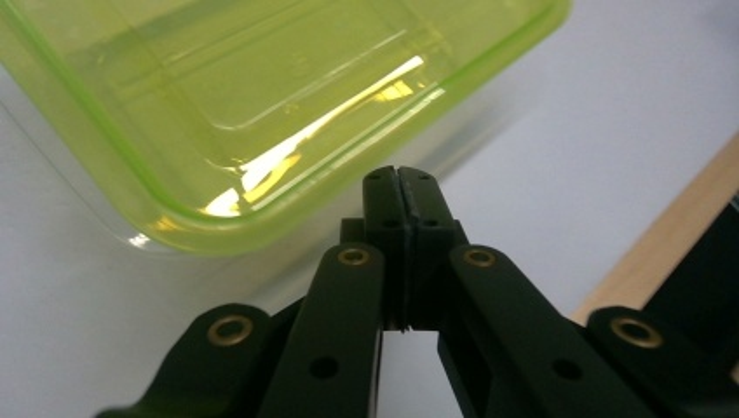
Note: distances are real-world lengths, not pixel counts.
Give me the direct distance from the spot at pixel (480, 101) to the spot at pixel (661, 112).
11 centimetres
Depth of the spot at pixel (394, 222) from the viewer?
8 centimetres
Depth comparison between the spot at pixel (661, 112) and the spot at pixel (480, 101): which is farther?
The spot at pixel (661, 112)
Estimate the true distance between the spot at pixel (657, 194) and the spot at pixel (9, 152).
26 centimetres
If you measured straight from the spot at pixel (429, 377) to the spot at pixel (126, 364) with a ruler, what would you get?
9 centimetres
